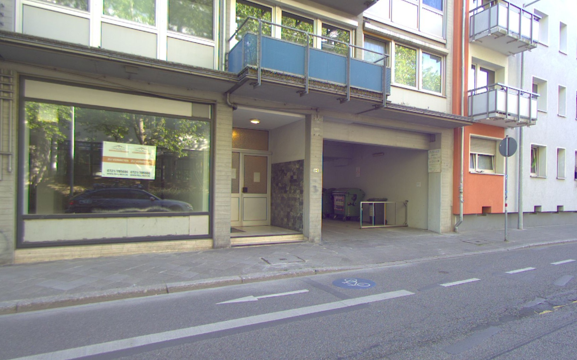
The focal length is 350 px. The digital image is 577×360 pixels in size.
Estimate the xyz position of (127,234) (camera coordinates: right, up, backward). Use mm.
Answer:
(-3393, -1116, -7547)

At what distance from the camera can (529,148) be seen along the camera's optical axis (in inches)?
595

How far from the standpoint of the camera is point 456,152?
1201 centimetres

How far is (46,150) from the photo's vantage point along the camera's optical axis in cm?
1123

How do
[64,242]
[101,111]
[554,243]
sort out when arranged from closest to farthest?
[64,242]
[101,111]
[554,243]

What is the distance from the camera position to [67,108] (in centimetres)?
762

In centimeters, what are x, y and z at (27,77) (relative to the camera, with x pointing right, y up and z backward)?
(-484, 183, -682)

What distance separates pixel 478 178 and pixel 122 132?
1350 centimetres

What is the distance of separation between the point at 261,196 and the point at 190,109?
164 inches

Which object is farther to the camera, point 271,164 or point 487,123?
point 487,123

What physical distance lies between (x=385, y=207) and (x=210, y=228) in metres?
8.46

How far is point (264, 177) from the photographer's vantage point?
11.7 meters

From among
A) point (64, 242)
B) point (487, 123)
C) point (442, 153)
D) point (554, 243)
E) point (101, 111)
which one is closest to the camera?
point (64, 242)

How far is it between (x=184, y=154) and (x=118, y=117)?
2839 millimetres

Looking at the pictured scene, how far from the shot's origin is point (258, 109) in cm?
918

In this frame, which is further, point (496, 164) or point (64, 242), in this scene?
point (496, 164)

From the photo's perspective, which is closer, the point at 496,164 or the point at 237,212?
the point at 237,212

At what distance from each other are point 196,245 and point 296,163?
3.46 metres

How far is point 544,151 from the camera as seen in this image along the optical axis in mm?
14687

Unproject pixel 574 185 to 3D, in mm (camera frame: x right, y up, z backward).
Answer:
(13723, -237, -15940)

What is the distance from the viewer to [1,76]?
6535mm

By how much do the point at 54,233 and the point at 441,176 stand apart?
36.3 feet

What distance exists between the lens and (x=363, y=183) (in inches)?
616
